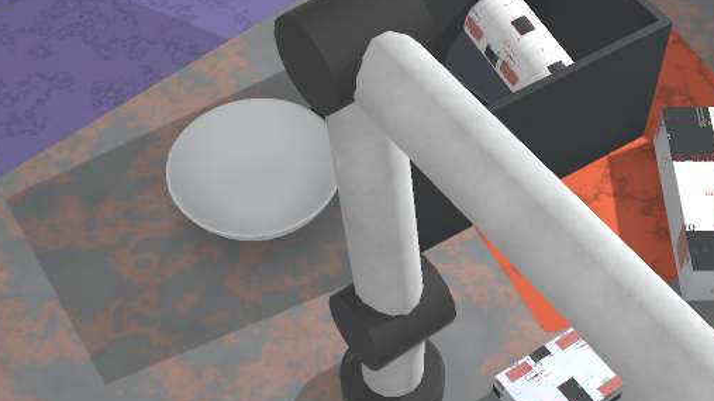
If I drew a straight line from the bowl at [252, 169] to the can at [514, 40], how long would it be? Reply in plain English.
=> 0.31 meters
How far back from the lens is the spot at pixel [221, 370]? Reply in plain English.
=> Somewhere near 1.11 meters.
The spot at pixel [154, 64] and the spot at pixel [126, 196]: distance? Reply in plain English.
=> 1.29 meters
